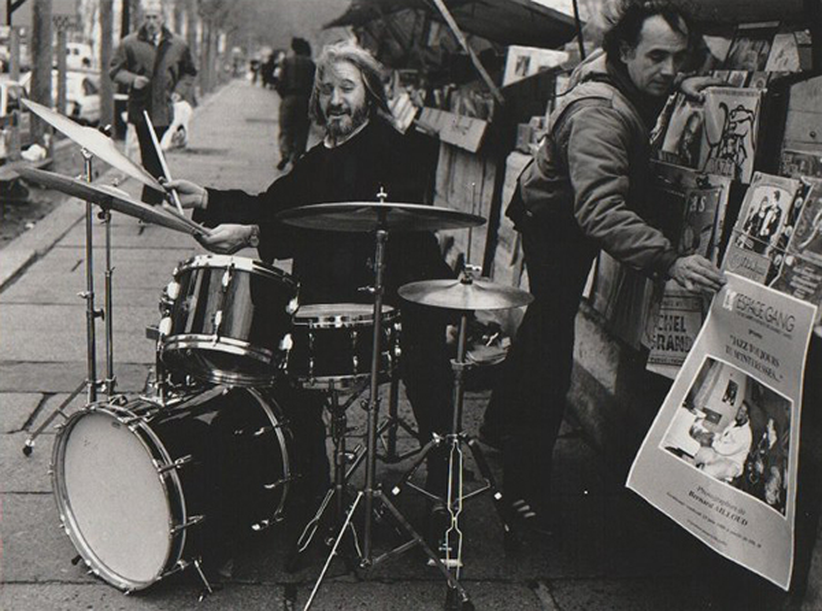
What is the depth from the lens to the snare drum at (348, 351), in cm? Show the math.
Edges: (289, 349), (397, 349)
Actual span parallel to the image plane ~ 35.1 cm
Apparent span = 397 - 289 = 108 px
Focal length ~ 990 px
Depth = focal length * actual span / apparent span = 990 * 35.1 / 108 = 321.8 cm
